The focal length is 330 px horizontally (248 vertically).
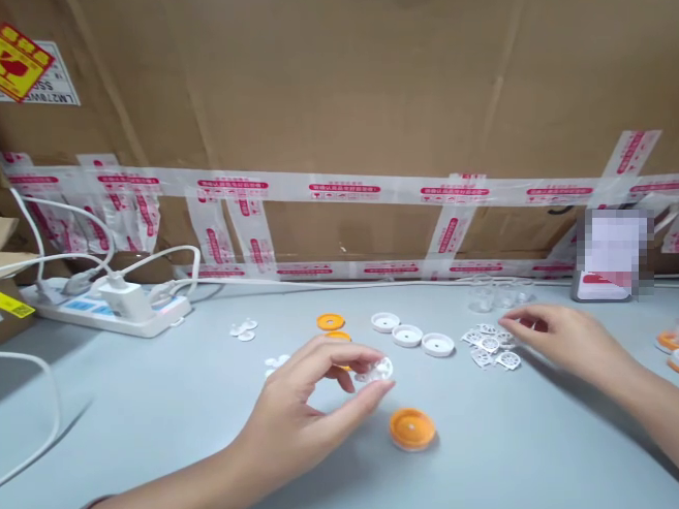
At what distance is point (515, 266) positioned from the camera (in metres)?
0.50

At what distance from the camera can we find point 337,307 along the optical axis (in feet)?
1.42

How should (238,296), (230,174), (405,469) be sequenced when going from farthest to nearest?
(238,296) → (230,174) → (405,469)

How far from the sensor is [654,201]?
1.326 feet

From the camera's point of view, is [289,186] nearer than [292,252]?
Yes

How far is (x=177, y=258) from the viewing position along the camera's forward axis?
490 millimetres

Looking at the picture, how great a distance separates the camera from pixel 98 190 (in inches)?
16.93

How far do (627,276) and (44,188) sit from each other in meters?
0.77

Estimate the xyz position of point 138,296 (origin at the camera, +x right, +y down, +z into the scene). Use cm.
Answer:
(-22.2, 6.2, 37.3)

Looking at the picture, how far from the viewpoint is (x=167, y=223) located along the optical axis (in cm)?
45.1

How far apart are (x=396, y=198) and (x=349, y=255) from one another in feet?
0.45

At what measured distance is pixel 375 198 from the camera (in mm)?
396

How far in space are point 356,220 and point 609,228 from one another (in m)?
0.34

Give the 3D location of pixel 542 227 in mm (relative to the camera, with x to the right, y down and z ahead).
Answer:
(281, -49, 434)

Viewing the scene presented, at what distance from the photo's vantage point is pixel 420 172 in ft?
1.24

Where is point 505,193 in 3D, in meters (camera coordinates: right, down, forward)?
(0.205, -0.100, 0.393)

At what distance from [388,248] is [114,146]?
37.1 centimetres

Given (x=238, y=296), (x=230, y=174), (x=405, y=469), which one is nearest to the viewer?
(x=405, y=469)

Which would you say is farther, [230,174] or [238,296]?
[238,296]

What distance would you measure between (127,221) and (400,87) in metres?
0.40

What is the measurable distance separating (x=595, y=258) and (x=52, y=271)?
76.2cm

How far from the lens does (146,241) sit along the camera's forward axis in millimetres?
452
